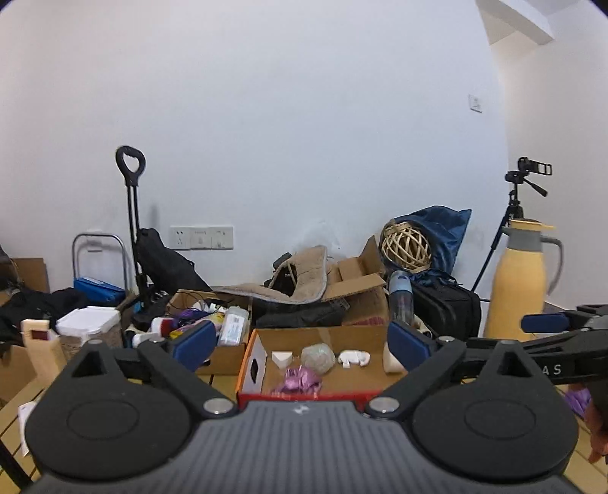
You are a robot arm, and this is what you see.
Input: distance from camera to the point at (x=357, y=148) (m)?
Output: 1.066
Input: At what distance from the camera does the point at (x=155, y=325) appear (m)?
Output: 0.511
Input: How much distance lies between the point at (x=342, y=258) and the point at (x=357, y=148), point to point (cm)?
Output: 44.4
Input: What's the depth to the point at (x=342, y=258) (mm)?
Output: 1042
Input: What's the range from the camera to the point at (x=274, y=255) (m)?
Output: 1.094
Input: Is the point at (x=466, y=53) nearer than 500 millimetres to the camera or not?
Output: nope
